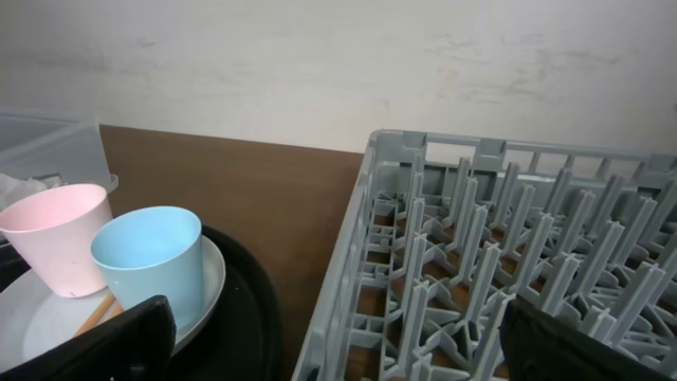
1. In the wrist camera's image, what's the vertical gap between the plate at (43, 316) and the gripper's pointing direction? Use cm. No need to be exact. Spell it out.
fifteen centimetres down
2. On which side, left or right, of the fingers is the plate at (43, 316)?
left
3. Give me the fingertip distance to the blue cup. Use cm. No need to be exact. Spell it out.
twenty-five centimetres
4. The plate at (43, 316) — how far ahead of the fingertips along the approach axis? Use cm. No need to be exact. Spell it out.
fifteen centimetres
